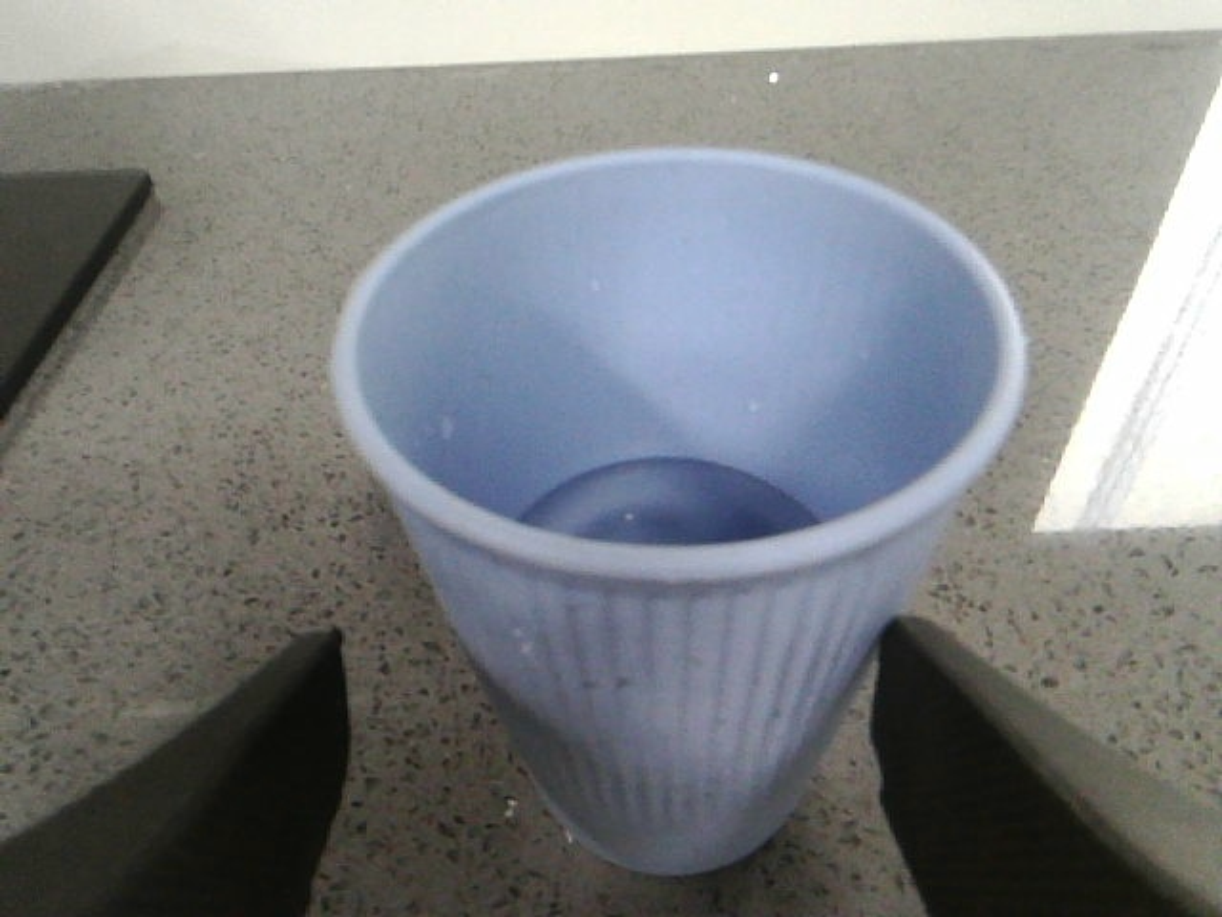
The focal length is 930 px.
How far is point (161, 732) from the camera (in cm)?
19.1
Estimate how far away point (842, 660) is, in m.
0.109
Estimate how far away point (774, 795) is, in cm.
13.6
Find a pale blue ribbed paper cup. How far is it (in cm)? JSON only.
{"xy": [766, 316], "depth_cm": 14.3}
